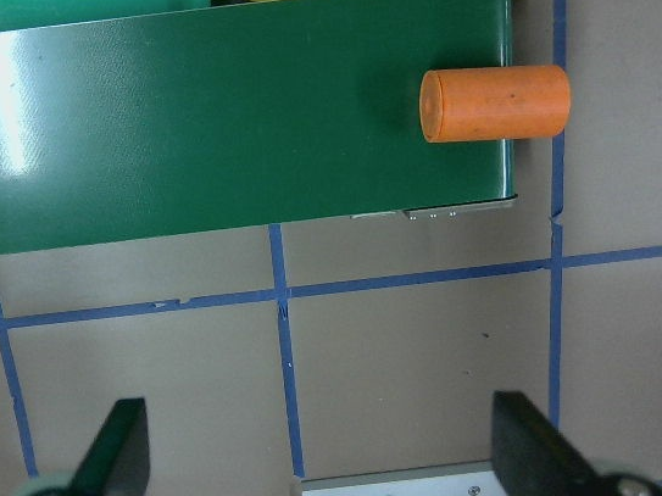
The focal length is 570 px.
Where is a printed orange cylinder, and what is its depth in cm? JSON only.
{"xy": [519, 100], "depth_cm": 35.0}
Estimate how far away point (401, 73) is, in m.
0.38
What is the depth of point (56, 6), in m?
0.43
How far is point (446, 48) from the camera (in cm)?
37.6
